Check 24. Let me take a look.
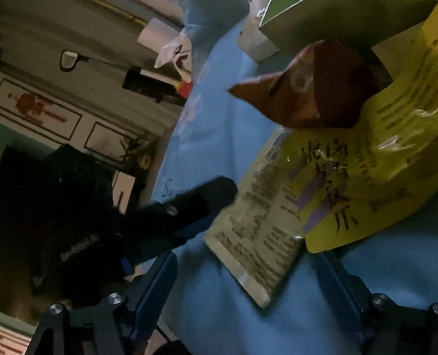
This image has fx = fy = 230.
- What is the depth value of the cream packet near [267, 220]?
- 13.9 centimetres
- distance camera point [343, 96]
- 8.9 centimetres
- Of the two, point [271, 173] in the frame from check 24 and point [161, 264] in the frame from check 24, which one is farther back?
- point [271, 173] in the frame from check 24
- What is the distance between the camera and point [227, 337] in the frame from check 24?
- 12.8 centimetres
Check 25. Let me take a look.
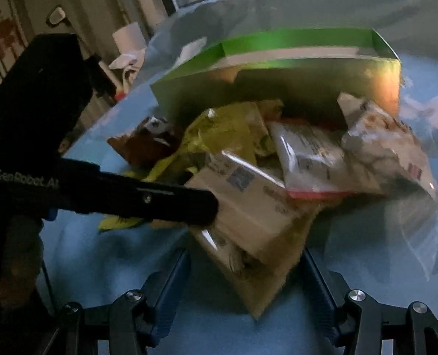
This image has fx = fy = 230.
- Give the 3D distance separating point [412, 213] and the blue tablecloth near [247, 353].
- 12.4 centimetres
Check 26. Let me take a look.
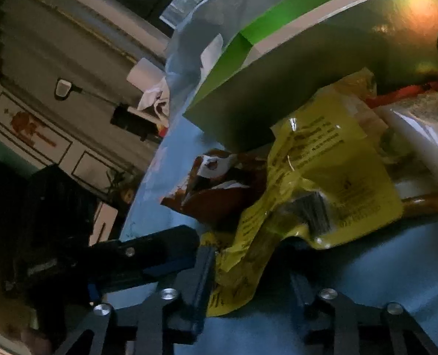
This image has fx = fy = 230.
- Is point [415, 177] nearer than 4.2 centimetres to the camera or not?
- no
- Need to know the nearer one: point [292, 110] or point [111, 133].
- point [292, 110]
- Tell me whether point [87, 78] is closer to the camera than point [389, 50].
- no
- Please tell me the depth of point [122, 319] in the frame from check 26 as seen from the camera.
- 6.6 centimetres
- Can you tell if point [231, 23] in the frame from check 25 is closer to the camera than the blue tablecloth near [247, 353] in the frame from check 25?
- no
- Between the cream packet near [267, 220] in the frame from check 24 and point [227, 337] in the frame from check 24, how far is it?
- 8.7 centimetres
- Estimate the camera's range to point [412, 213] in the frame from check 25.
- 10.0 centimetres
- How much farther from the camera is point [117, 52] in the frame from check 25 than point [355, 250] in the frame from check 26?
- 117.2 centimetres
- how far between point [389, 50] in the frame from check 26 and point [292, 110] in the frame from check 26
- 8.3 centimetres
